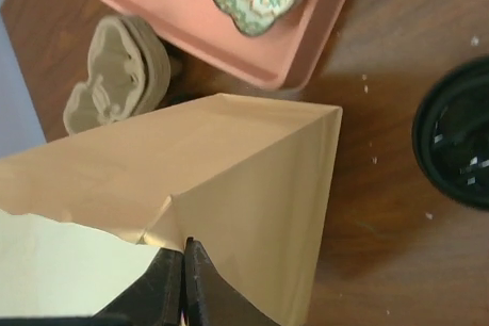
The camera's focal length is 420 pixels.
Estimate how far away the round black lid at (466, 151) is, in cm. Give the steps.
Physical size ~ 7.7 cm
Endpoints: (466, 64), (466, 204)
Size in pixels = 204 - 64 = 140 px
Depth = focal length * physical size / size in pixels = 420 * 7.7 / 140 = 23.1 cm
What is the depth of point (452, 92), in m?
0.227
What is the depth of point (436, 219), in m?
0.351
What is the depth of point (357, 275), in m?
0.421
